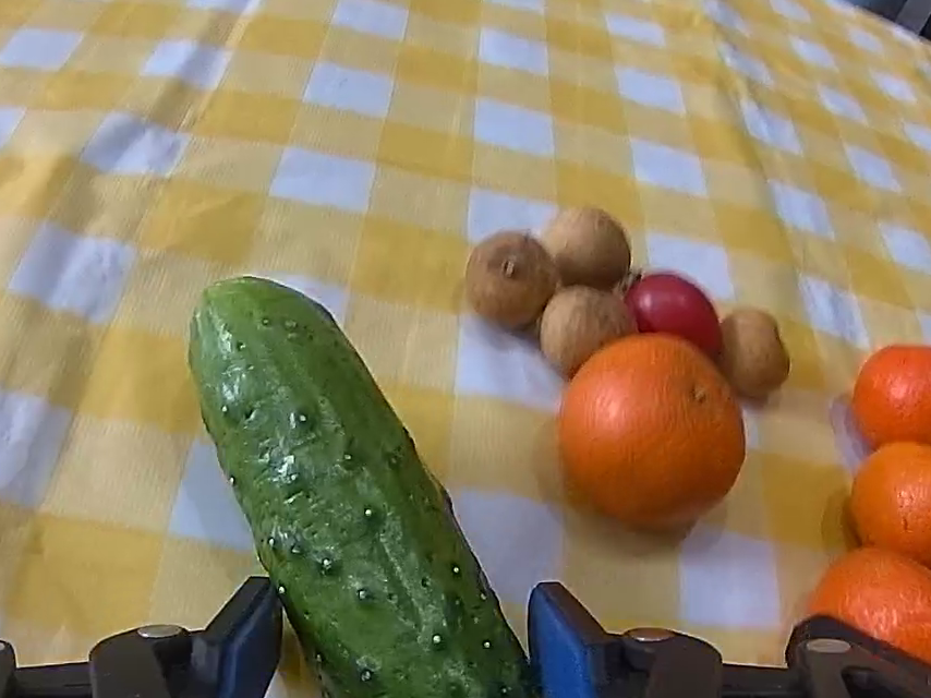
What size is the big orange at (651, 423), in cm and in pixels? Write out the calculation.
Physical size ≈ 4.7 cm
Edge pixels: (651, 335), (651, 532)
Size in pixels = 532 − 335 = 197 px
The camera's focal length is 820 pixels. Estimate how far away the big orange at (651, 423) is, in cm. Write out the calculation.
Distance from the camera = focal length × physical size ÷ size in pixels = 820 × 4.7 ÷ 197 = 19.6 cm
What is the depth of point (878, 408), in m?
0.219
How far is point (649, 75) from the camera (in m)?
0.336
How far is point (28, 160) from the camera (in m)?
0.232
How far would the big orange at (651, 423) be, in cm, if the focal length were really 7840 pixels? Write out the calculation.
Distance from the camera = focal length × physical size ÷ size in pixels = 7840 × 4.7 ÷ 197 = 187.0 cm
